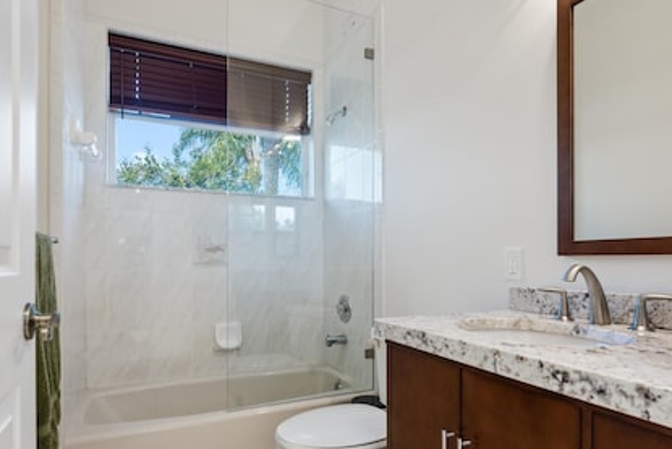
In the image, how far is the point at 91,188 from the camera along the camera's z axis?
7.75ft

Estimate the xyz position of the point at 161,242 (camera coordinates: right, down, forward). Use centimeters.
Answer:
(-105, 11, 249)

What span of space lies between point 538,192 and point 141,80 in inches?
91.0

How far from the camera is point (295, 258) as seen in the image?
2.50 metres

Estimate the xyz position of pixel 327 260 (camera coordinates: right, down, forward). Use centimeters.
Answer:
(-5, 23, 257)

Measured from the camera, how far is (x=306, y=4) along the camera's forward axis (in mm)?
2620

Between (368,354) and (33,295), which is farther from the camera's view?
(368,354)

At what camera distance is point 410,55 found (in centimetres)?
213

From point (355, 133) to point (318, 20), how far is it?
29.9 inches

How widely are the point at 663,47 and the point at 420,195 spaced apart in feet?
3.32

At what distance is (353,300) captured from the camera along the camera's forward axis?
2.43 metres

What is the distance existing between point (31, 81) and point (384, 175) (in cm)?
167

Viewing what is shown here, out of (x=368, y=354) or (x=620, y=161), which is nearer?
(x=620, y=161)

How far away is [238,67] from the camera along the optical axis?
2.47 meters

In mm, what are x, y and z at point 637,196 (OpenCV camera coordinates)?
(822, -70, 1179)

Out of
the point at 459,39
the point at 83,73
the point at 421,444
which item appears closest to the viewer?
the point at 421,444

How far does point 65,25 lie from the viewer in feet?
5.67

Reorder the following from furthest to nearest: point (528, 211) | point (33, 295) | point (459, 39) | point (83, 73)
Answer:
point (83, 73)
point (459, 39)
point (528, 211)
point (33, 295)

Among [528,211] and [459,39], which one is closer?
[528,211]

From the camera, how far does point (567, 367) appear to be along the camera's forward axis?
2.29 feet

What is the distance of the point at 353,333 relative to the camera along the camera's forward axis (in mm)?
2414

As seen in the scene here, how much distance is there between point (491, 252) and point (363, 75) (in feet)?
4.58

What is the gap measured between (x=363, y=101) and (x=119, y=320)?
1.89m
